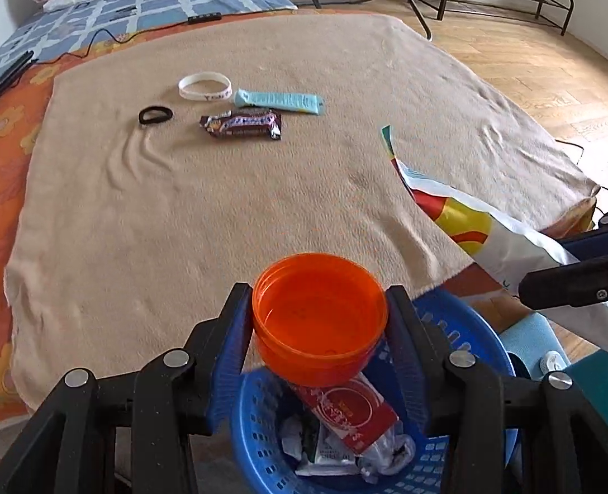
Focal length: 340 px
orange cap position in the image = x=319, y=317
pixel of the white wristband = x=206, y=86
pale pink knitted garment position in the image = No pale pink knitted garment in this image
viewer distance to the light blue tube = 355 mm
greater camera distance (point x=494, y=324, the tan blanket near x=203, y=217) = Point x=494, y=324
